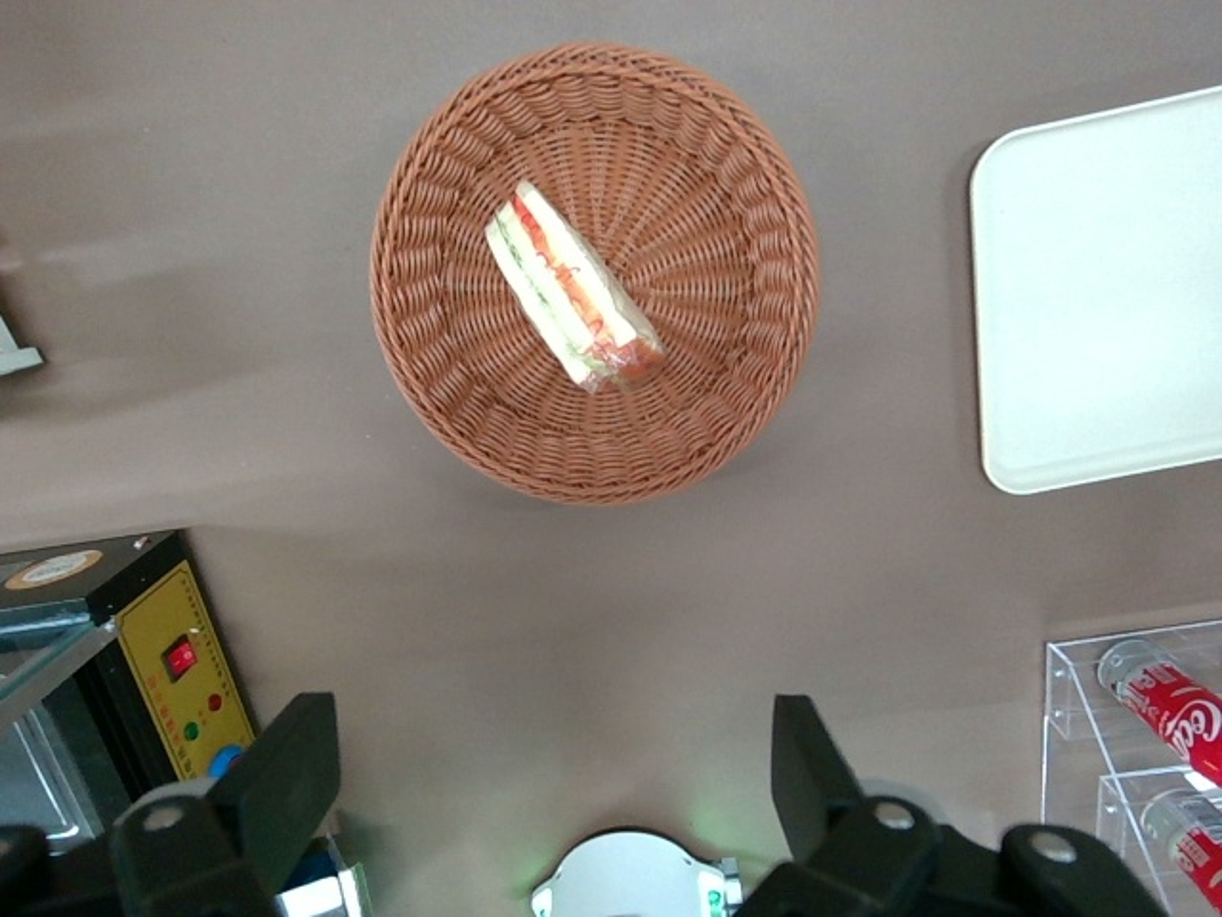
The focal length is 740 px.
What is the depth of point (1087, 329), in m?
0.54
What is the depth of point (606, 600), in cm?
62.3
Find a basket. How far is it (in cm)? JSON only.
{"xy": [442, 383], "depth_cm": 52.6}
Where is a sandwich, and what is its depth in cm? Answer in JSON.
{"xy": [571, 289], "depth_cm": 44.3}
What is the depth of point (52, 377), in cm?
56.3
